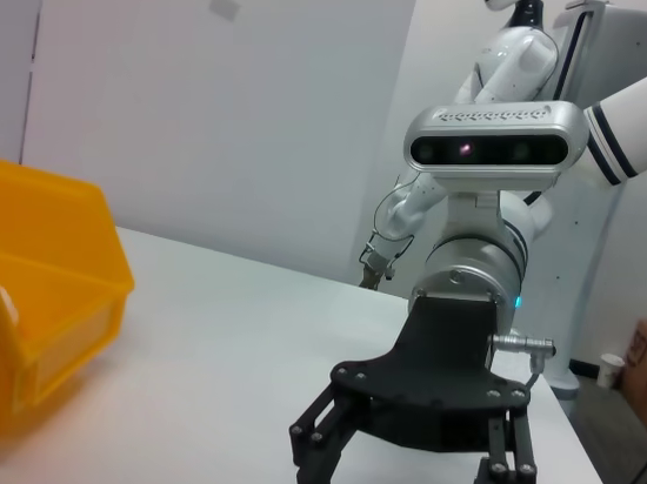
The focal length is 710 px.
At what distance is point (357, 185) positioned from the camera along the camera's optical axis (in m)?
0.841

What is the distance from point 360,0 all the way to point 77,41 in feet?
1.045

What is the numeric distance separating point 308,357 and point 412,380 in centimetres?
26.9

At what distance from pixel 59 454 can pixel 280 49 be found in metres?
0.542

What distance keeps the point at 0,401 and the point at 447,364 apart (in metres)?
0.223

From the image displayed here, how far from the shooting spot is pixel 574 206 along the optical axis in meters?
2.084

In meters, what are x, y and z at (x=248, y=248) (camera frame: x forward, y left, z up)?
(0.857, 0.090, -0.008)

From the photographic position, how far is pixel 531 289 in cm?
214.8

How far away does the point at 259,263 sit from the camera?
0.814m

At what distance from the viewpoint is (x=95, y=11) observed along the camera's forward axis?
2.611 ft

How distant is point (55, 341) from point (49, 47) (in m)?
0.529

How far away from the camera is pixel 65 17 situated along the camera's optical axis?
79.7 cm

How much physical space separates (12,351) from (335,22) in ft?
1.853

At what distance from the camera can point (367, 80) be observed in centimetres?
81.3

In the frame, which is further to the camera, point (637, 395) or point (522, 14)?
point (637, 395)

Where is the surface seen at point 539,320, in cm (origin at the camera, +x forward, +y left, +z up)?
(216.7, -64.3, -23.4)

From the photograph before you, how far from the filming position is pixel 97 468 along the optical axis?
382 mm

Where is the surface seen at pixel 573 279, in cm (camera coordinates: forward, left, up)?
(213.5, -73.1, -10.9)

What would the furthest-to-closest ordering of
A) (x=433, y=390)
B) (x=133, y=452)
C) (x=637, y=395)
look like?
(x=637, y=395) > (x=133, y=452) > (x=433, y=390)

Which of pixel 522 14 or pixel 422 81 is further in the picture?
pixel 422 81

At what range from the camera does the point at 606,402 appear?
289.4 cm

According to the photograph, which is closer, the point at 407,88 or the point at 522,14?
the point at 522,14

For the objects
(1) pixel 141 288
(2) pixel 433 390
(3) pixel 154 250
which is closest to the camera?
(2) pixel 433 390
